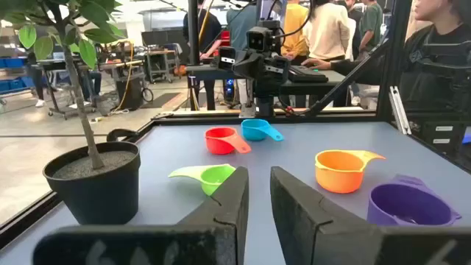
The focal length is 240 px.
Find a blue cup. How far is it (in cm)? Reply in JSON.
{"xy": [257, 128], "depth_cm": 62.5}
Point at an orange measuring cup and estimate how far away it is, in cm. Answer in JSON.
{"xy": [346, 179], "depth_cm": 38.2}
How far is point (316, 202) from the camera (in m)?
0.07
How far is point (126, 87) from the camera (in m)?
5.49
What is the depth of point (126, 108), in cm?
543.7
